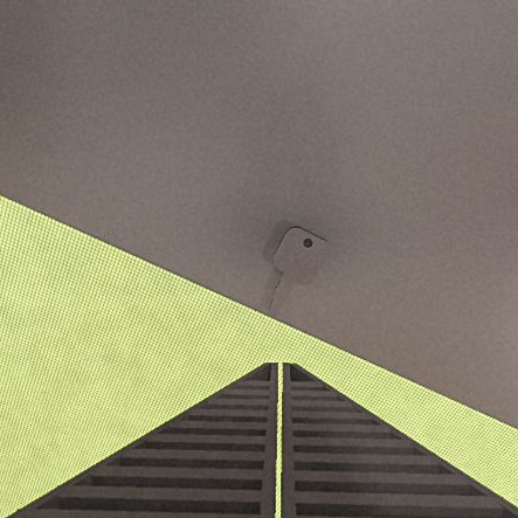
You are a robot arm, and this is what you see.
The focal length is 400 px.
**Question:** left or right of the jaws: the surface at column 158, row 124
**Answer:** left

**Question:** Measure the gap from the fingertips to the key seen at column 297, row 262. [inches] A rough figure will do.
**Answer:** 3

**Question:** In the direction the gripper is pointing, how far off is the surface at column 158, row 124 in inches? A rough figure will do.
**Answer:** 3

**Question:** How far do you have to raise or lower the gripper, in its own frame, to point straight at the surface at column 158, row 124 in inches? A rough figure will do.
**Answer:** up by 3

